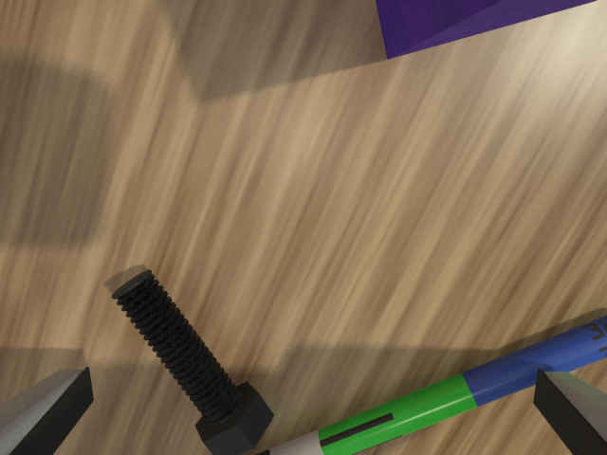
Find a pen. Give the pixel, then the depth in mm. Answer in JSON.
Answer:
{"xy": [454, 394], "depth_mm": 102}

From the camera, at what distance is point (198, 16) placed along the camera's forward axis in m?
0.088

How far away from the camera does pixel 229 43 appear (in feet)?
0.292

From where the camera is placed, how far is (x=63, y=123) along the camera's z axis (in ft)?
0.308

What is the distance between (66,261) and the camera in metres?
0.103

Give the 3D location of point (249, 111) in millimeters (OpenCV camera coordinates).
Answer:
(-11, -24, 93)

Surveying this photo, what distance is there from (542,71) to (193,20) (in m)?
0.071

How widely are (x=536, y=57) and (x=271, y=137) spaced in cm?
5.6

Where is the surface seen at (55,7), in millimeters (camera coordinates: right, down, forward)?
(-49, -44, 88)

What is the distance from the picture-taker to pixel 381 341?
107 mm

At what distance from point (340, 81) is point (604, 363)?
0.093 meters

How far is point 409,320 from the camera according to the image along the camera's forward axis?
105mm

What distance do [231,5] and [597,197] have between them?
87 mm

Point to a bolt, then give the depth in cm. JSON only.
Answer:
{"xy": [195, 370], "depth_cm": 9.7}

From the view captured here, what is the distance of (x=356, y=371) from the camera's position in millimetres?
109

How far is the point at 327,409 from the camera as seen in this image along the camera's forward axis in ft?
0.370
